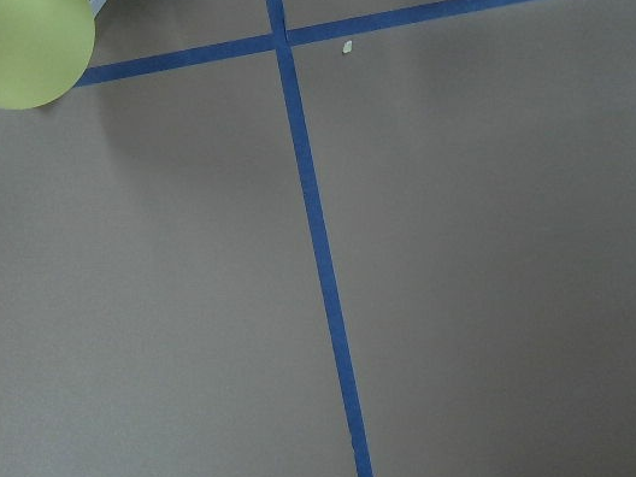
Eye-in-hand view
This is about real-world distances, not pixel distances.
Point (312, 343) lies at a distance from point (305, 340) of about 0.2 in.
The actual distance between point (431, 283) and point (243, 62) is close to 7.1 in.
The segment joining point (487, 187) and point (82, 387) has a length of 11.1 in.
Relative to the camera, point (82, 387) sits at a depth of 13.6 in.
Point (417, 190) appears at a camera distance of 13.8 in.
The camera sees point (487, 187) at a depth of 13.9 in.
